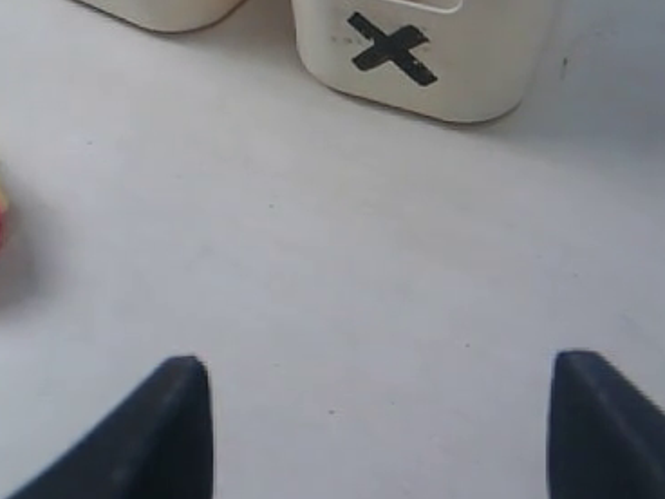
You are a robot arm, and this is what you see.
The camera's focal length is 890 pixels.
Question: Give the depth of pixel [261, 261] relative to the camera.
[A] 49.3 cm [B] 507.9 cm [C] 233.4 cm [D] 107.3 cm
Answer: [A]

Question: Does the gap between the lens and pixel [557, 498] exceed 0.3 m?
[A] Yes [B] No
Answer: [B]

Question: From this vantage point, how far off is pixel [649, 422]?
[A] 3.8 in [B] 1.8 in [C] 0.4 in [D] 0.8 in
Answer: [A]

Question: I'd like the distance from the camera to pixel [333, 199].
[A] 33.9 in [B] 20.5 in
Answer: [B]

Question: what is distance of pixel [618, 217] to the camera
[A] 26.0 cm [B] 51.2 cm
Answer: [B]

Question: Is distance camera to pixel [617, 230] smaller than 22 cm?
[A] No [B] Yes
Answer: [A]

